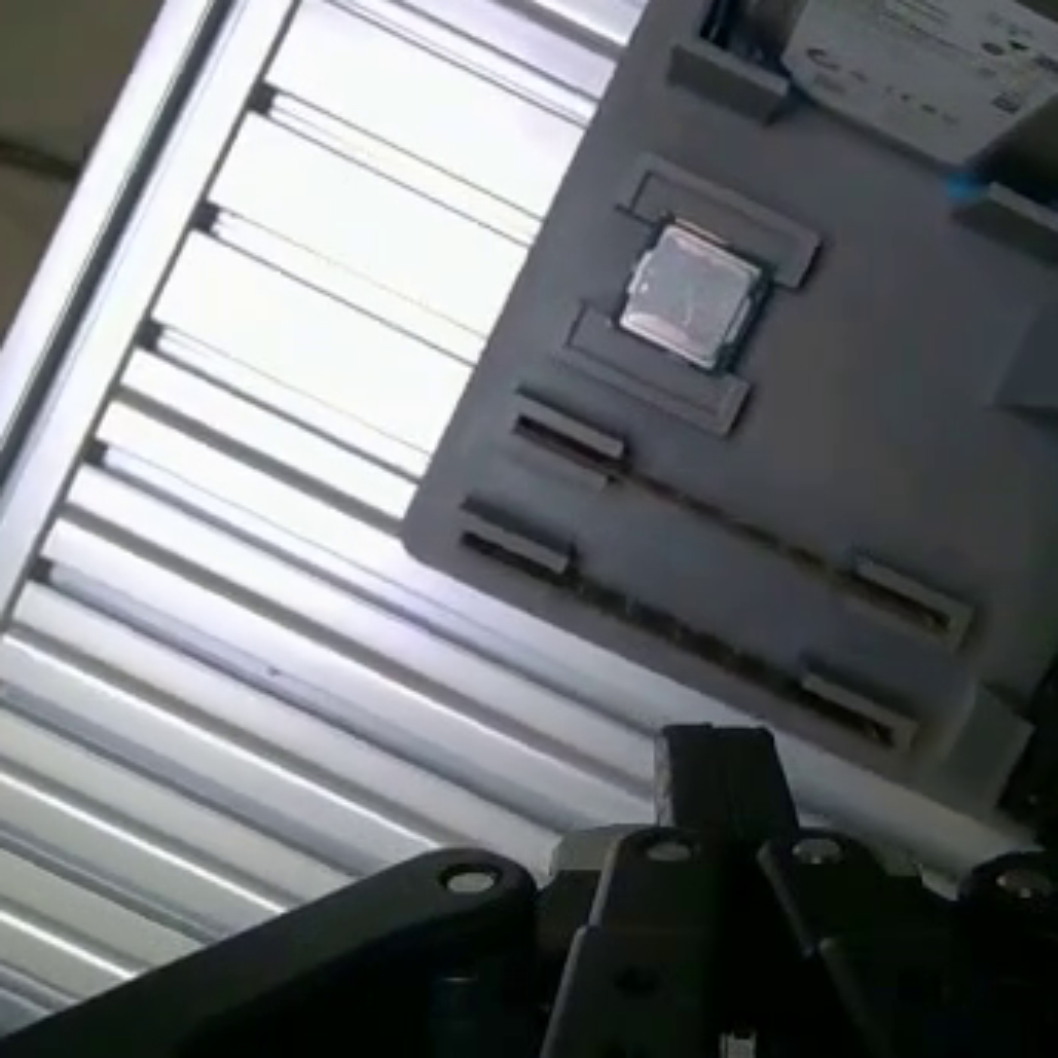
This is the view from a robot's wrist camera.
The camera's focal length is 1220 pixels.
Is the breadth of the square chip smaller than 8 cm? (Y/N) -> Y.
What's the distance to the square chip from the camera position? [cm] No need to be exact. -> Roughly 35 cm from the viewpoint.
